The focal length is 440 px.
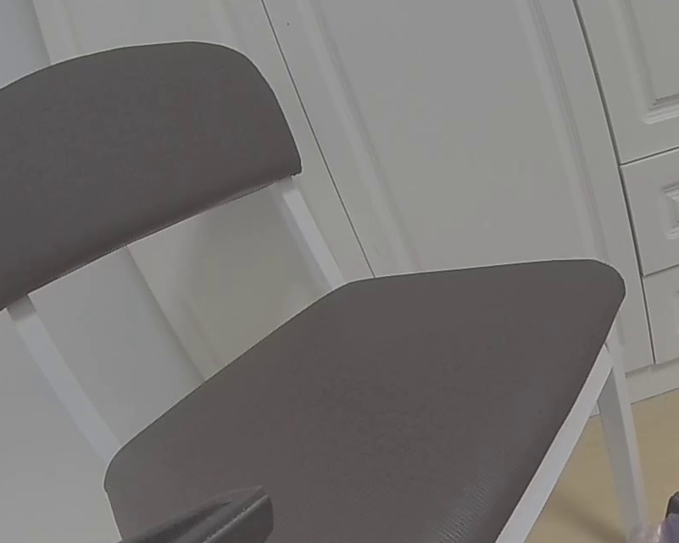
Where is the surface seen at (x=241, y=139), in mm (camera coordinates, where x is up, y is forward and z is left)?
(155, 523, 120)

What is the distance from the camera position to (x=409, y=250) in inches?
25.70

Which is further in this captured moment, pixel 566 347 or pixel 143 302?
pixel 143 302

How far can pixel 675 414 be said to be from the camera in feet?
1.93

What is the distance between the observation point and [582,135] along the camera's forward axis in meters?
0.53

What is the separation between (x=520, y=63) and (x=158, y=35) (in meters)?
0.53

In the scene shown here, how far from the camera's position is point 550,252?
1.963 feet

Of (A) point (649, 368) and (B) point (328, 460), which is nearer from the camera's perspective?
(B) point (328, 460)

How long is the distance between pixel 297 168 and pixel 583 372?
0.44 metres

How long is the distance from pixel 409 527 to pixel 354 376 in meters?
0.16

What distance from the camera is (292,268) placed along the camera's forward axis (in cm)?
70.7

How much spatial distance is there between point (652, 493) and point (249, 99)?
78.4cm

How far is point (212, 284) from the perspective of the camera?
75.5cm

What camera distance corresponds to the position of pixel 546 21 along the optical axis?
19.22 inches

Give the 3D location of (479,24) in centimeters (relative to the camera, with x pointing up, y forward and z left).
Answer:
(33.0, 51.4, -16.8)

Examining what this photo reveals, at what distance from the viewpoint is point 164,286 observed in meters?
0.78

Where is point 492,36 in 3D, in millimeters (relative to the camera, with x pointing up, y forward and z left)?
(316, 515, -186)

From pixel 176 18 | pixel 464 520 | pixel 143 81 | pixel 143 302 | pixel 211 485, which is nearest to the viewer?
pixel 464 520

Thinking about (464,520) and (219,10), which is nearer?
(464,520)

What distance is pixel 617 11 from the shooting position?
455 mm

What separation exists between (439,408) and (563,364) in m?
0.08

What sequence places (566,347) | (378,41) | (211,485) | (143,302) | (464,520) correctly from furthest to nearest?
(143,302), (378,41), (211,485), (566,347), (464,520)
